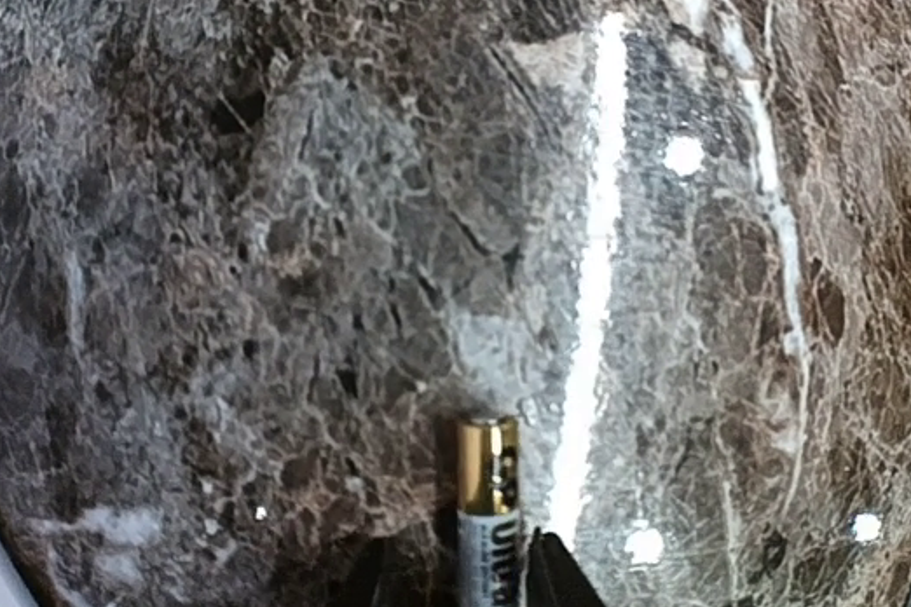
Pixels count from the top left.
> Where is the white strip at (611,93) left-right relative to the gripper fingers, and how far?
Right by 1.1 in.
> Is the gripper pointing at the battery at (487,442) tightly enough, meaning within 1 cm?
No.
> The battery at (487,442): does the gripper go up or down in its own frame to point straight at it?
Up.
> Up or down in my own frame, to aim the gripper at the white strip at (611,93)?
Up.
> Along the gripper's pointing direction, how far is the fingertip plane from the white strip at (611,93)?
1.8 in.
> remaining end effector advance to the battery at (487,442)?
0.4 in.
